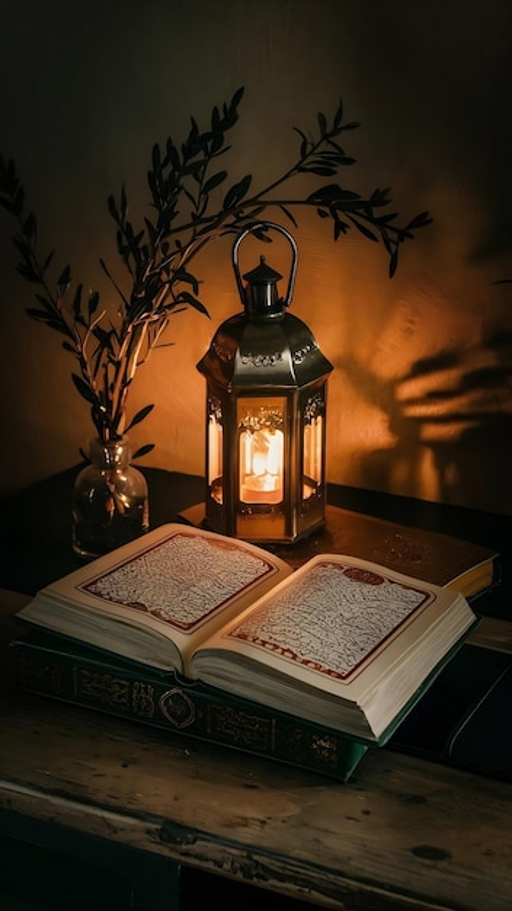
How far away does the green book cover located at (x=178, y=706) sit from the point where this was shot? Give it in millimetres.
The depth is 1347 millimetres.
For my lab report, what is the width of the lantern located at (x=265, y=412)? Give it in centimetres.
Around 9.6 centimetres across.
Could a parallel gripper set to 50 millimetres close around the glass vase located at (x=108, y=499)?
nope
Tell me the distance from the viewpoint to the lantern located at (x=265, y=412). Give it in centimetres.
I'd estimate 154.2 centimetres.
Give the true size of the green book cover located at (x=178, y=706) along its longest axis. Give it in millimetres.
About 257 millimetres, I think.
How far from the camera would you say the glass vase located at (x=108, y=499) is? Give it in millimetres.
Looks like 1605 millimetres.
